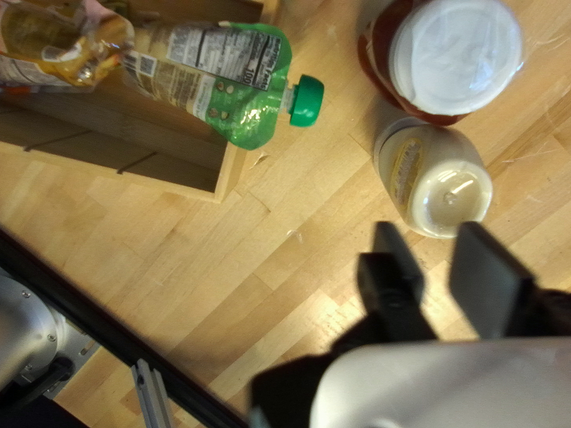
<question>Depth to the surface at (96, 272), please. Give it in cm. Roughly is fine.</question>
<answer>Seen from the camera, the surface at (96, 272) lies at a depth of 42 cm.</answer>
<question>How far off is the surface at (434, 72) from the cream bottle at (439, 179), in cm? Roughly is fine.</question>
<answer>Between the cream bottle at (439, 179) and the surface at (434, 72), the distance is 5 cm.</answer>
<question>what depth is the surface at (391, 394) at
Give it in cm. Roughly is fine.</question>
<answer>The surface at (391, 394) sits 7 cm from the camera.</answer>
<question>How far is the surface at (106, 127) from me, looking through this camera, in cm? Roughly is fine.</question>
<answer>Measured from the camera, the surface at (106, 127) is 36 cm away.</answer>
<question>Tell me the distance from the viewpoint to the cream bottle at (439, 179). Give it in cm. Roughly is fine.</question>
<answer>From where the picture was taken, the cream bottle at (439, 179) is about 21 cm away.</answer>
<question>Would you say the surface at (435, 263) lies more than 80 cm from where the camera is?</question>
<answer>Nope</answer>
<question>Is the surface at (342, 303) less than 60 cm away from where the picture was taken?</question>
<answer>Yep</answer>
